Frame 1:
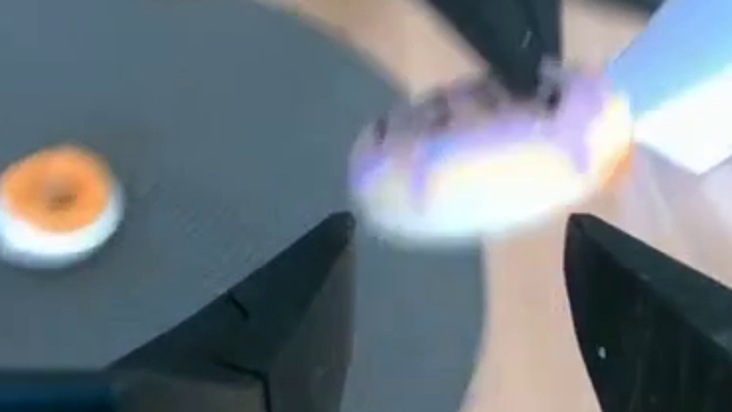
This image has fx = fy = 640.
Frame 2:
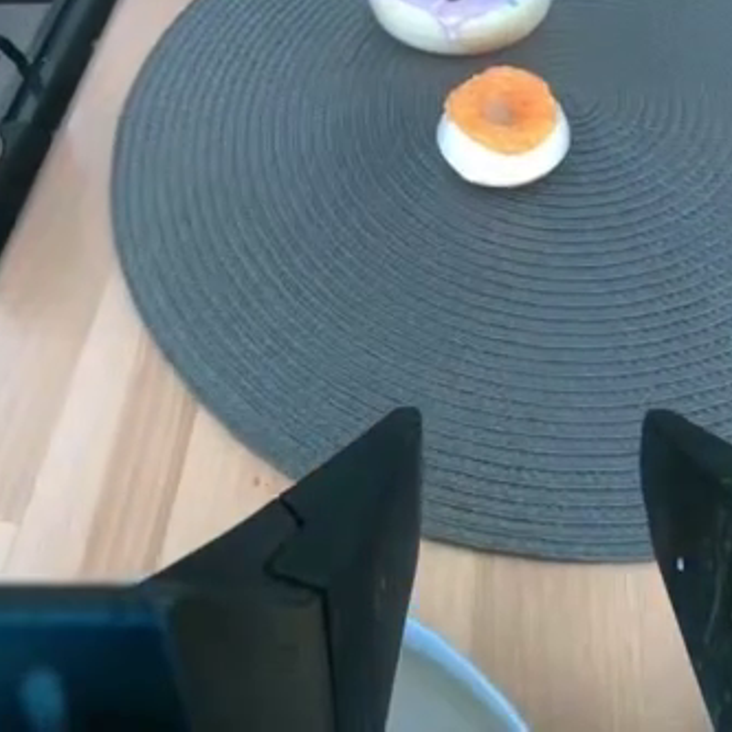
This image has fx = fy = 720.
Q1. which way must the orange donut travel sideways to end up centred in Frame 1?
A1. Right

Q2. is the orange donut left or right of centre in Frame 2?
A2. Right

